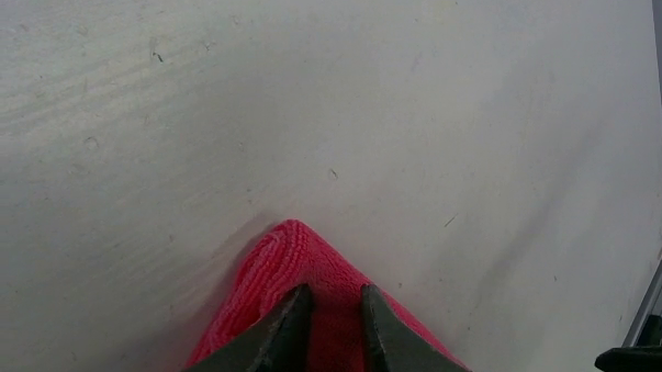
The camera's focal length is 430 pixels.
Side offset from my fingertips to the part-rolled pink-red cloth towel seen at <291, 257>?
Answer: 1.4 centimeters to the left
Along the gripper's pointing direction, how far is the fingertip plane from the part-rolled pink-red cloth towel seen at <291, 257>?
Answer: 0.5 centimeters
